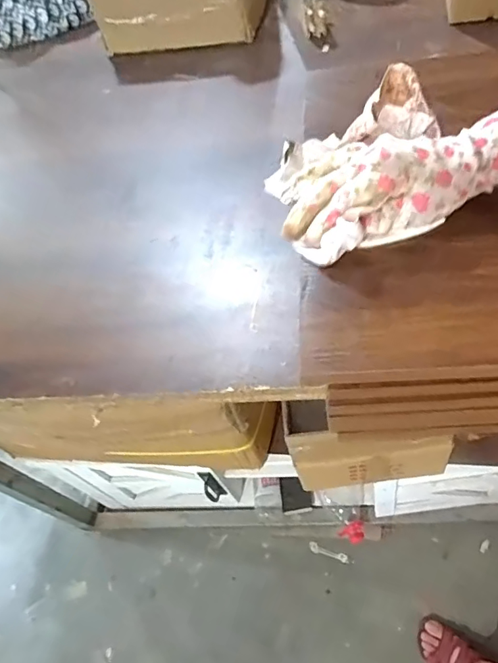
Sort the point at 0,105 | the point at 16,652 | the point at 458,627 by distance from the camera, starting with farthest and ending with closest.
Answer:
the point at 16,652 → the point at 458,627 → the point at 0,105

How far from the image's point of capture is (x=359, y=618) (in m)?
1.04

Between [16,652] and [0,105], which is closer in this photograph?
[0,105]

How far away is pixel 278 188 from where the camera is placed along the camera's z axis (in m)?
0.42

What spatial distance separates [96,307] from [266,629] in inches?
34.38

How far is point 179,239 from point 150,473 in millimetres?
614

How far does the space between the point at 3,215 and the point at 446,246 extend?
563 mm

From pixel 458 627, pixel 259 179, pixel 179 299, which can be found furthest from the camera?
pixel 458 627

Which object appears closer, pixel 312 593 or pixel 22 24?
pixel 22 24

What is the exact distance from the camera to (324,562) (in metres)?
1.11

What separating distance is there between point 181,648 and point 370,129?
3.700 ft

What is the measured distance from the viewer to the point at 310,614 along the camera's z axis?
1.06 m

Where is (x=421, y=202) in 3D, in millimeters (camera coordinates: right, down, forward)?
(127, -93, 354)

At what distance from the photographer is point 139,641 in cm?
110.6

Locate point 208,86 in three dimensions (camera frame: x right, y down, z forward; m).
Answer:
(-0.055, -0.357, 0.756)

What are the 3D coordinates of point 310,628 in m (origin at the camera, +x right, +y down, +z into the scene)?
(0.139, 0.659, 1.051)

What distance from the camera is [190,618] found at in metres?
1.11

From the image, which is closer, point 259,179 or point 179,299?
point 179,299

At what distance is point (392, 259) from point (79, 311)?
0.35 meters

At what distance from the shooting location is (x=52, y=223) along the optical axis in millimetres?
654

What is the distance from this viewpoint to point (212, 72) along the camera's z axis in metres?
0.80

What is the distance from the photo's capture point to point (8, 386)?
0.53 m

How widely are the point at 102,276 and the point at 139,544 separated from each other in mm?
862
